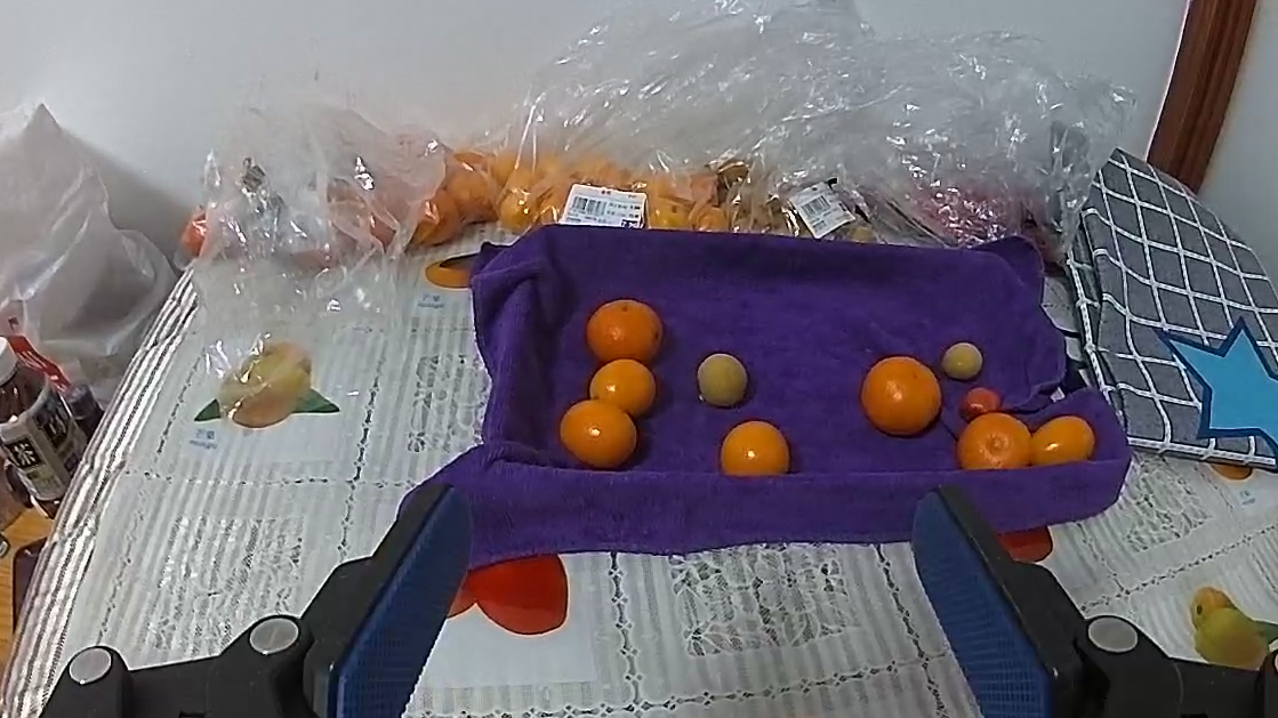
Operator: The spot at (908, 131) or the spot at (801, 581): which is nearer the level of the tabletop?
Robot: The spot at (801, 581) is lower.
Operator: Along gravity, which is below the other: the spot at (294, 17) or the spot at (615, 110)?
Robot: It's the spot at (615, 110).
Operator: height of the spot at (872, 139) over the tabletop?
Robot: Its height is 7.8 cm.
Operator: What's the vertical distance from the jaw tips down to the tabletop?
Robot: The drop is 16.2 cm.
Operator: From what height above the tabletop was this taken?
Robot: The camera is at 26.6 cm.
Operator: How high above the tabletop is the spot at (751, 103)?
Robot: It's 8.8 cm up.
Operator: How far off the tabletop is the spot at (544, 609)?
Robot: It's 0.0 cm up.
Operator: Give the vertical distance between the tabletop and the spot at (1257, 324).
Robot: It's 4.0 cm up.
